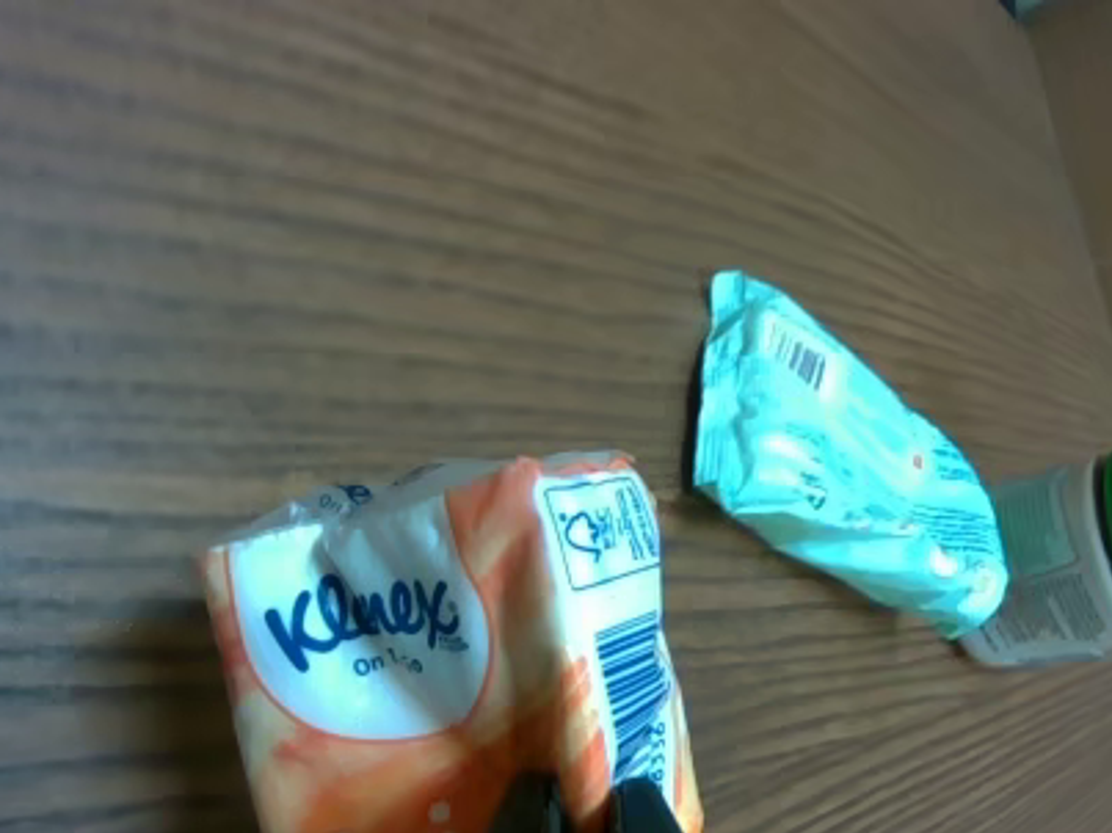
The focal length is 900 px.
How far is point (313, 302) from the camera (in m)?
0.169
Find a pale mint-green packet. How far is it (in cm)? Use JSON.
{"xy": [829, 467], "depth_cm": 23.9}
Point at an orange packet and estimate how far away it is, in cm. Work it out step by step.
Pixel: (434, 602)
Edges: (247, 761), (669, 666)
Size in the image = sqrt((669 - 247)^2 + (761 - 666)^2) = 433 px
Actual size ≈ 4.9 cm
Depth = focal length * actual size / size in the image = 900 * 4.9 / 433 = 10.2 cm
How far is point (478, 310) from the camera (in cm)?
19.9
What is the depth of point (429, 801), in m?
0.098
